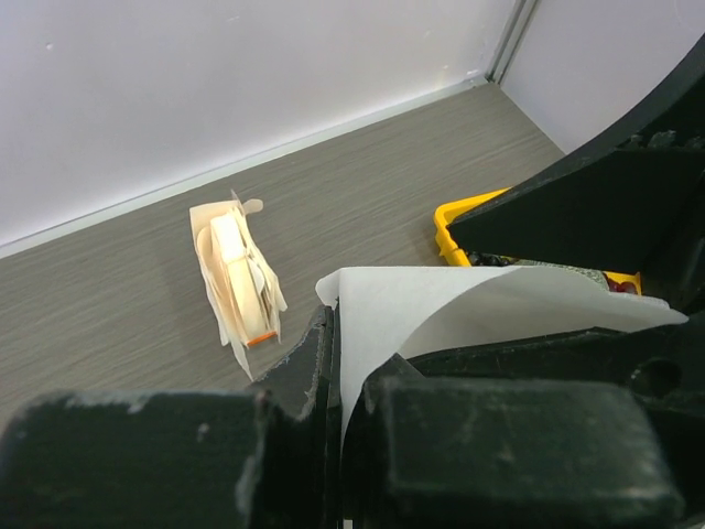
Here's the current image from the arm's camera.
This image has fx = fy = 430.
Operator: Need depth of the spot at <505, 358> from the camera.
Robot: 122 mm
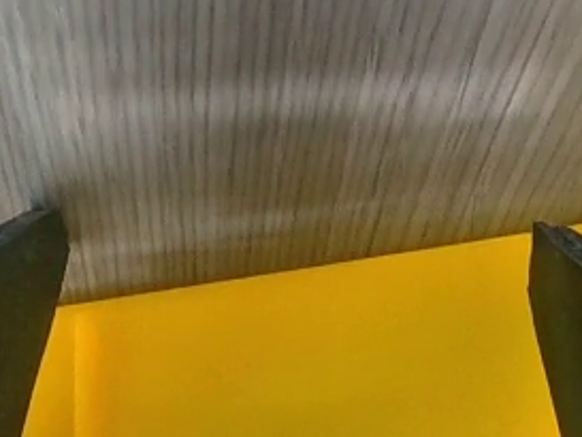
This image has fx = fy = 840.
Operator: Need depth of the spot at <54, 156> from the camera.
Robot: 136 mm
